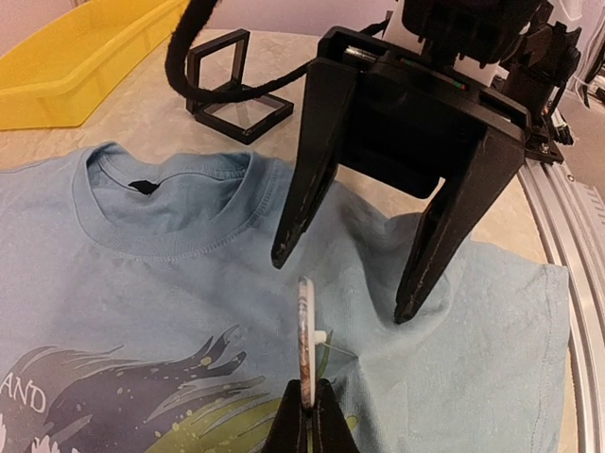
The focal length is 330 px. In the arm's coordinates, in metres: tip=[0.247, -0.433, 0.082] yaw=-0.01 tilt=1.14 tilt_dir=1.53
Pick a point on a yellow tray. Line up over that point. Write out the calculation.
Yellow tray: pixel (55, 94)
Going straight down, the gripper lands at: (307, 391)
Gap right in the image ≈ -0.235 m
Gap up in the image ≈ 0.235 m
Image right, in the arm's axes = (cos(yaw), sin(yaw)) = (cos(-0.01), sin(-0.01)) = (1.000, -0.010)
Image up, in the arm's axes = (-sin(yaw), cos(yaw)) = (0.010, 1.000)
Move = gap right × image right + gap up × image up = -0.235 × (1.000, -0.010) + 0.235 × (0.010, 1.000) = (-0.233, 0.237) m
Goal = tip + move = (0.247, -0.433) + (-0.233, 0.237) = (0.014, -0.196) m
Distance to move = √((-0.233)² + 0.237²) = 0.332 m
Lined up already (within 0.02 m)? 0.332 ≥ 0.02, so no
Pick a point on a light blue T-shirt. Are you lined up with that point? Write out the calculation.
Light blue T-shirt: pixel (147, 309)
Going straight down, the gripper lands at: (307, 391)
Gap right in the image ≈ -0.087 m
Gap up in the image ≈ 0.055 m
Image right, in the arm's axes = (cos(yaw), sin(yaw)) = (cos(-0.01), sin(-0.01)) = (1.000, -0.010)
Image up, in the arm's axes = (-sin(yaw), cos(yaw)) = (0.010, 1.000)
Move = gap right × image right + gap up × image up = -0.087 × (1.000, -0.010) + 0.055 × (0.010, 1.000) = (-0.086, 0.056) m
Goal = tip + move = (0.247, -0.433) + (-0.086, 0.056) = (0.161, -0.377) m
Distance to move = √((-0.086)² + 0.056²) = 0.103 m
Lined up (within 0.02 m)? 0.103 ≥ 0.02, so no
